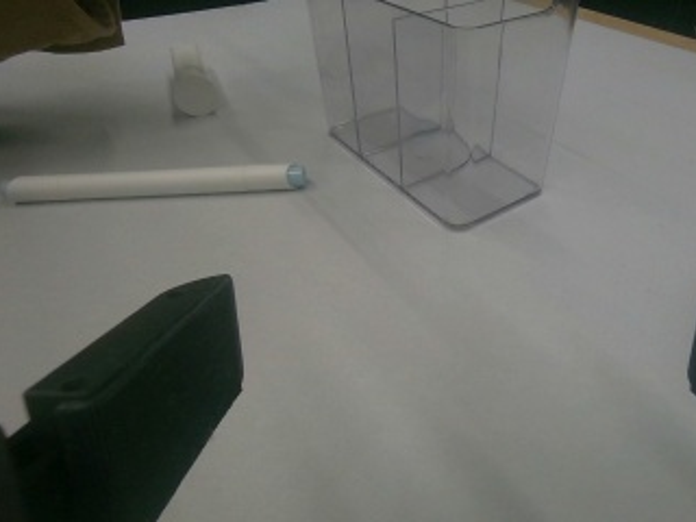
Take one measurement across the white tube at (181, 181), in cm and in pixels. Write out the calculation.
Actual size ≈ 14.6 cm
Opposite edges: (3, 190), (305, 176)
Size in the image = √((305 − 3)² + (190 − 176)²) = 302 px
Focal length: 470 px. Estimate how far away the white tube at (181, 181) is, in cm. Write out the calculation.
Depth = focal length × actual size ÷ size in the image = 470 × 14.6 ÷ 302 = 22.7 cm
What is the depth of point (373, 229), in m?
0.218
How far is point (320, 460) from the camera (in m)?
0.137
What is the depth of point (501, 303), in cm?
18.3
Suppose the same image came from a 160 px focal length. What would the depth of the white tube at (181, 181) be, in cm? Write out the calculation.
Depth = focal length × actual size ÷ size in the image = 160 × 14.6 ÷ 302 = 7.7 cm
